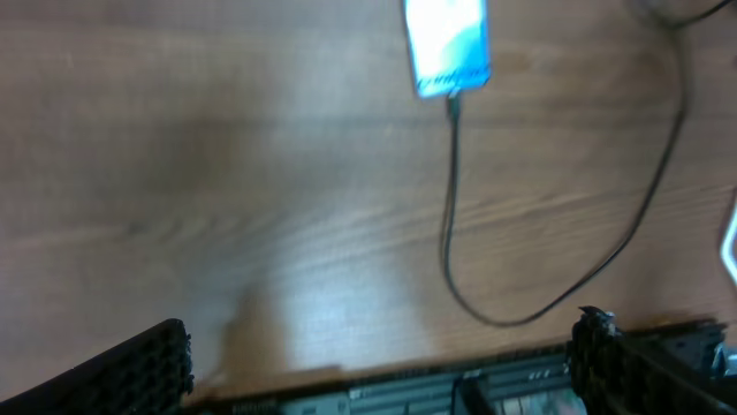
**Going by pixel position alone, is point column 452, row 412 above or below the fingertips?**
Below

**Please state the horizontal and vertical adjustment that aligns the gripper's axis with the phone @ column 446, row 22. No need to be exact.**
Right 0.07 m / up 0.07 m

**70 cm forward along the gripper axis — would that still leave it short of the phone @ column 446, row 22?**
No

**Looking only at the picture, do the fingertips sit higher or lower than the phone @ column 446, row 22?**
Lower

